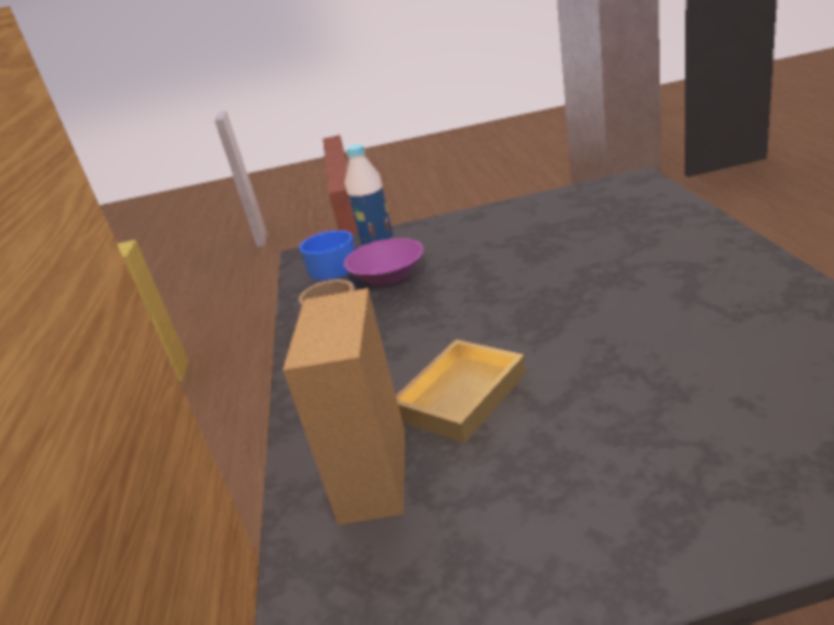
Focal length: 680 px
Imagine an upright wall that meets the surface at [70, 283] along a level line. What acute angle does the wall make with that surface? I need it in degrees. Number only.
0
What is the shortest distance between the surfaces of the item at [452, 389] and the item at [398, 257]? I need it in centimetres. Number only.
23.5
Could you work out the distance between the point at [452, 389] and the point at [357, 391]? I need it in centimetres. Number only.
24.2
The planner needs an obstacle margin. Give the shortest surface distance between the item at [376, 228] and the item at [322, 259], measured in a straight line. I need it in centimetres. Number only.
2.3
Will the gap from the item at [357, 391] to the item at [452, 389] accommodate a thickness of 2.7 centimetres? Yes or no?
no
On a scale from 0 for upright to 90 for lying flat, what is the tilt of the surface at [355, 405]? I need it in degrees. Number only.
0
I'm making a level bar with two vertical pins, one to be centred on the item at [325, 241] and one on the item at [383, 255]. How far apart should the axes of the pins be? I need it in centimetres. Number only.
12.0
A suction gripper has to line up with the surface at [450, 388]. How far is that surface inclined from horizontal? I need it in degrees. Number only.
0
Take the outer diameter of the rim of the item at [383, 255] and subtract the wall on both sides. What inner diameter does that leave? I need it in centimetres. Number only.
12.5
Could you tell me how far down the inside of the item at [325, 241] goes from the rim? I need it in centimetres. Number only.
4.7
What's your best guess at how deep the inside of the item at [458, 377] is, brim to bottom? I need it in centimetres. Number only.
2.0
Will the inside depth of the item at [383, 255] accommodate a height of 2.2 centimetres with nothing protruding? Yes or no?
yes
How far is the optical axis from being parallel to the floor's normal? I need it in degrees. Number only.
61
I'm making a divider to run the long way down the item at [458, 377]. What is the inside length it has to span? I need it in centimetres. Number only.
12.3
